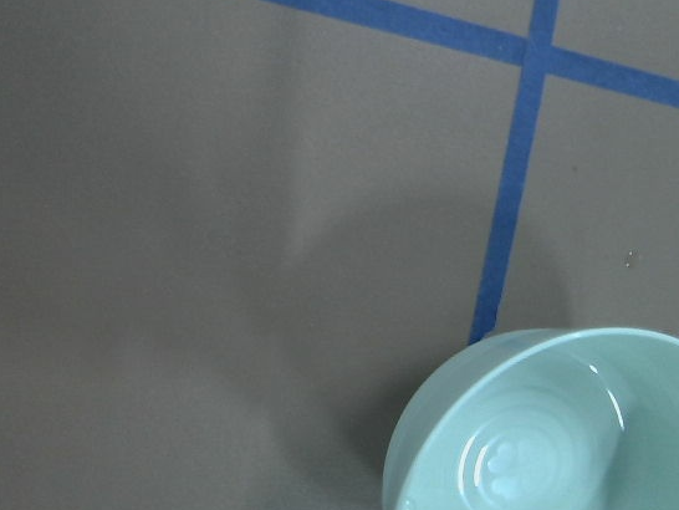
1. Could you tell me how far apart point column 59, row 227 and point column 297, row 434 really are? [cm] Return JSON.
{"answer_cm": 10.3}
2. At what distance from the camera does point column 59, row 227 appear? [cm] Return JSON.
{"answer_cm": 17.6}
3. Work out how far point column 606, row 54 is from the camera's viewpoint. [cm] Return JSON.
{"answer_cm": 20.7}
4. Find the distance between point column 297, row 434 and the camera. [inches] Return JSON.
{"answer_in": 7.9}
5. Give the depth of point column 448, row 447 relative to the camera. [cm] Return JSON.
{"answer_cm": 20.2}
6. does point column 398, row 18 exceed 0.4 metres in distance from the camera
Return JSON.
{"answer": false}
